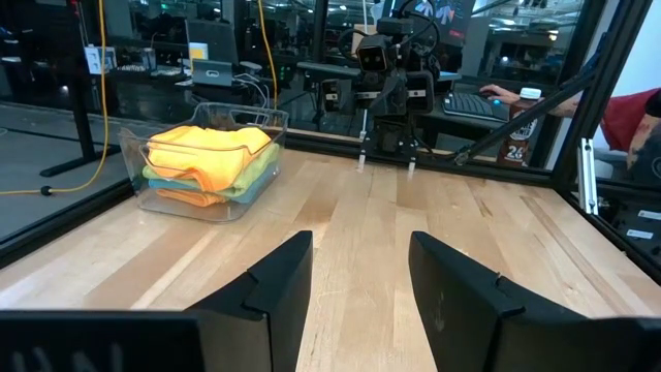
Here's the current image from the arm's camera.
### Should the end effector go left or right so it's aligned with the green towel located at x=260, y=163?
left

### The green towel: how far in front of the fingers, along the direction the hand points? Give it in mm. Digits only.
395

